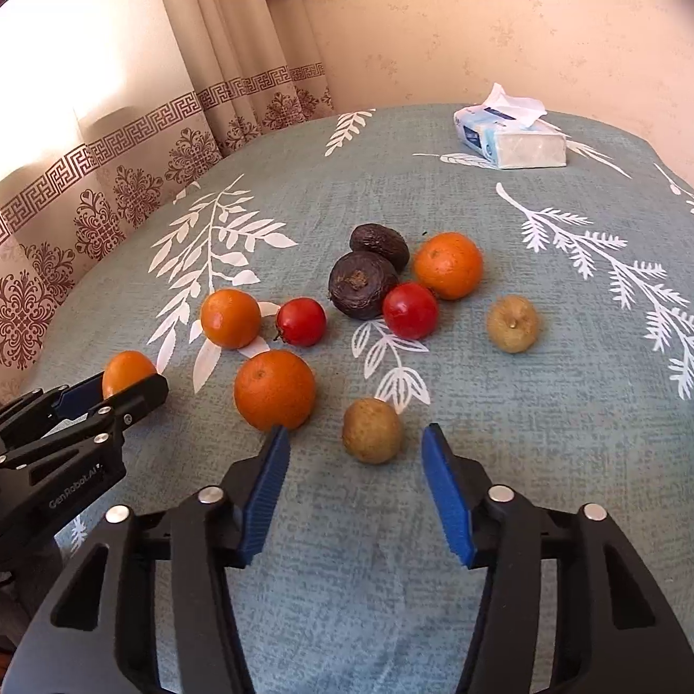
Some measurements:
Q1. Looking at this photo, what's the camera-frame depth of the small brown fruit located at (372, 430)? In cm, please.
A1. 12.4 cm

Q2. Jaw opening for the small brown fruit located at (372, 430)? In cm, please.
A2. 2.5 cm

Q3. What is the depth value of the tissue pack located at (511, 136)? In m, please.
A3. 0.253 m

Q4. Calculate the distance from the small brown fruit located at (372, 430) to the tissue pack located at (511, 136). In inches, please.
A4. 12.5 in

